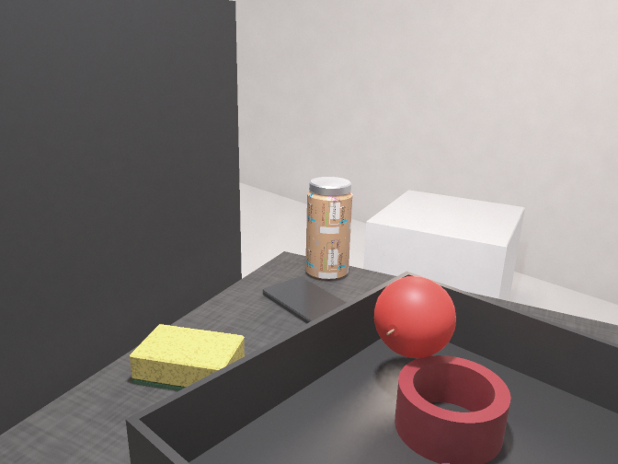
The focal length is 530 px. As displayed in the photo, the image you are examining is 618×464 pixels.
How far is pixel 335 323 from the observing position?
0.59 m

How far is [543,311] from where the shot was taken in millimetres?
755

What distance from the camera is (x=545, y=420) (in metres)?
0.53

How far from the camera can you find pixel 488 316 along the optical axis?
2.028 feet

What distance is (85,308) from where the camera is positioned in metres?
0.70

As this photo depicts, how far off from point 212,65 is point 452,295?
1.670 ft

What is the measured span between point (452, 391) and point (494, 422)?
0.285 ft

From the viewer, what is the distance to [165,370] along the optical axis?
1.839 ft

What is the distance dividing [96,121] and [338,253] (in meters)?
0.39

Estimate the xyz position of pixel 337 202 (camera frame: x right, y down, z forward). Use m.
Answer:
(0.043, -0.044, 0.787)

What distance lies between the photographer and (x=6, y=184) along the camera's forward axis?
56.9cm

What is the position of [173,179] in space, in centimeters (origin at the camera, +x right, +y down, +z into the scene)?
(-20.5, -7.9, 80.3)

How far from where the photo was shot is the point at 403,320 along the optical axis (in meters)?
0.52

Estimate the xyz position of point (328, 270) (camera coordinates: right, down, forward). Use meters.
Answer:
(0.031, 0.059, 0.823)

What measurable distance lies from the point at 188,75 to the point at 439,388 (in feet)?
1.84

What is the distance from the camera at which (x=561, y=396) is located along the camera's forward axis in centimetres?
56.8

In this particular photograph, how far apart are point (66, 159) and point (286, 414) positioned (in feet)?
1.28

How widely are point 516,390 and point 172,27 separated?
2.112ft
